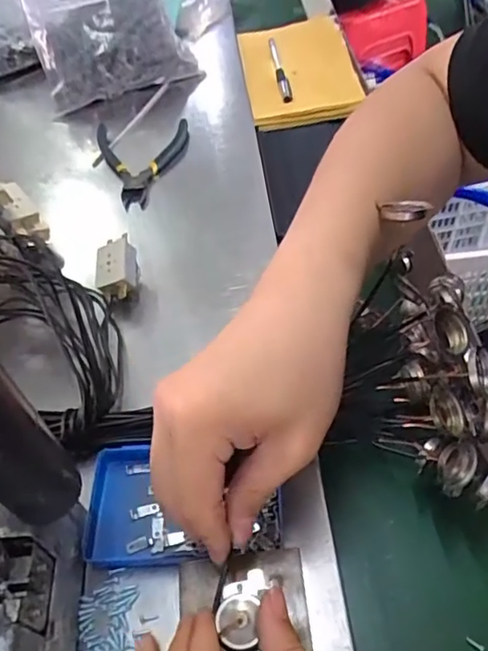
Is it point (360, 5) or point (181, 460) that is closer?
point (181, 460)

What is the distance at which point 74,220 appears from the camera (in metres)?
0.739

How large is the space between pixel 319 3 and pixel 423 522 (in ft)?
2.742

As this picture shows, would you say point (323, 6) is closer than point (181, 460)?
No

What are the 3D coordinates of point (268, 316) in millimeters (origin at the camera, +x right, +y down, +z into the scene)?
(12, -3, 259)

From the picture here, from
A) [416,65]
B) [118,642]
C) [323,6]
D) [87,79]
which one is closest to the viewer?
[118,642]

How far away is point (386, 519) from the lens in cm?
34.5

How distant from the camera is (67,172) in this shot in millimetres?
684

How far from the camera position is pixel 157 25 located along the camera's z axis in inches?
25.52

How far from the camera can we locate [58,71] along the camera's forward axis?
0.640 meters

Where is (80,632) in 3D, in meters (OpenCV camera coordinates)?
(-0.088, 0.166, 0.294)

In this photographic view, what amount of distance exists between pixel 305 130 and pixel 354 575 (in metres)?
0.480

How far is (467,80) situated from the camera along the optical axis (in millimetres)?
357

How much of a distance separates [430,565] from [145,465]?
18.6cm

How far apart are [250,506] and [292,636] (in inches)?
2.36

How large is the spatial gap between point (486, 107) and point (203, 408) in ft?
0.856

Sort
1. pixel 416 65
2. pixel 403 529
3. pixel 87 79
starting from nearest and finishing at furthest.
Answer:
pixel 403 529 → pixel 416 65 → pixel 87 79

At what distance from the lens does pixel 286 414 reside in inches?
9.69

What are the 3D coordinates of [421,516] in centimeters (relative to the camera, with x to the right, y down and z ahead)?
(11.4, 12.2, 34.3)

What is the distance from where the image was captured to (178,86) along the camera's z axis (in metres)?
0.678

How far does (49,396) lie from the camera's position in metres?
0.471

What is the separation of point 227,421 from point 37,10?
22.08 inches

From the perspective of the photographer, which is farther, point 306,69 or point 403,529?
point 306,69
